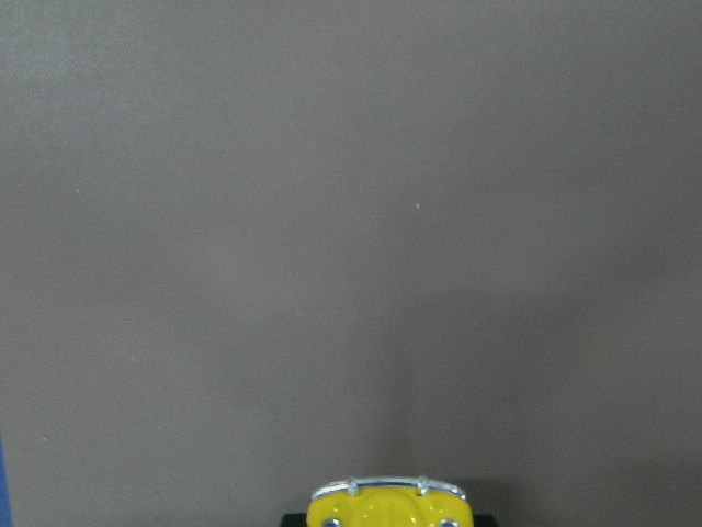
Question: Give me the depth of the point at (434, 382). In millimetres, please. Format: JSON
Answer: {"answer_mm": 190}

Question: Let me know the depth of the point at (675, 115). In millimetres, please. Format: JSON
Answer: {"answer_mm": 182}

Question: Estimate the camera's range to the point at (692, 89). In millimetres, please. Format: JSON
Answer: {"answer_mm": 182}

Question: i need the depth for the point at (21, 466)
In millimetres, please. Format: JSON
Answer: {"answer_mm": 197}

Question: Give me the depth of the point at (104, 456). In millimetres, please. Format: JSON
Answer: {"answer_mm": 196}

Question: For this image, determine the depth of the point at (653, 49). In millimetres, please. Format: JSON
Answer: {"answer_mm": 181}

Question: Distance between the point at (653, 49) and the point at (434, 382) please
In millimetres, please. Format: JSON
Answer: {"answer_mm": 144}

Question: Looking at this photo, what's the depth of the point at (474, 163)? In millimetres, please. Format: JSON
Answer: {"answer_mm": 186}

